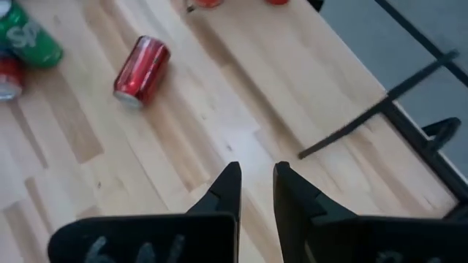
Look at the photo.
Q: how much do we translate the arm in the plane normal to the approach direction to target the can at pixel [143, 70]
A. left 7 inches, up 1 inch B. right 7 inches, up 1 inch
A: A
Q: How far ahead along the tool axis is the can at pixel [143, 70] from the TCP?
A. 30 inches B. 47 inches C. 13 inches D. 19 inches
A: C
